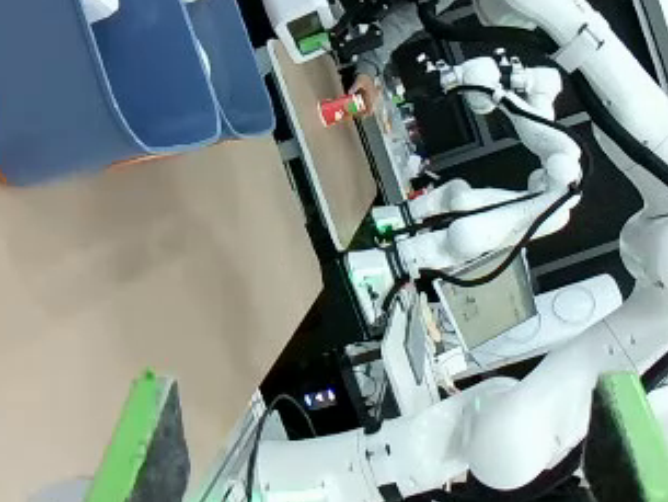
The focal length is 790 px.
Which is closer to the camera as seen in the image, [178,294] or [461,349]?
[178,294]

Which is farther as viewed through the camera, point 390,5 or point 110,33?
point 390,5

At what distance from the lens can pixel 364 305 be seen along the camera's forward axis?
205.9cm

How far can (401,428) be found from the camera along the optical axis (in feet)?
3.385

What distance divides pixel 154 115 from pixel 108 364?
0.202 m

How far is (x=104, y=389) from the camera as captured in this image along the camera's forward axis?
491 millimetres

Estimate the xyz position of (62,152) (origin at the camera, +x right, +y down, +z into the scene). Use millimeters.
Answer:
(-154, -54, 428)

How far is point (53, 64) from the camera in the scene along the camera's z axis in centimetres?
40.9

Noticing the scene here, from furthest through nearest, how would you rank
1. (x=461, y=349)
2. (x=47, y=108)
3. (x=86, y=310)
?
(x=461, y=349)
(x=86, y=310)
(x=47, y=108)

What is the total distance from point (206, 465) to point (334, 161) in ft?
5.765

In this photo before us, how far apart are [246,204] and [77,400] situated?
495 millimetres

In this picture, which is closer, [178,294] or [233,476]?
[178,294]

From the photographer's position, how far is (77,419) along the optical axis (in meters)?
0.451

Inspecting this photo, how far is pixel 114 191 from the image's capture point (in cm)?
59.8

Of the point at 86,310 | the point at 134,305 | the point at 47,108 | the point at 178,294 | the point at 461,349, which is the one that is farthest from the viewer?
the point at 461,349

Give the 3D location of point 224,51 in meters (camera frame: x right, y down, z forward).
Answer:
(-0.110, -0.197, 0.766)

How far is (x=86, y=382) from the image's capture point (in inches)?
18.73

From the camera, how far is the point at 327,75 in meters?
2.683

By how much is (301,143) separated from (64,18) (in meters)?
1.579

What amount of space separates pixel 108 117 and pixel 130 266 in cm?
19.8

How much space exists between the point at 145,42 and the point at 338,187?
1642 millimetres

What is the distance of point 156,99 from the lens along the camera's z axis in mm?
595

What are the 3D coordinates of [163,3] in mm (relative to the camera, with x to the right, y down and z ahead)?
(-133, -189, 581)
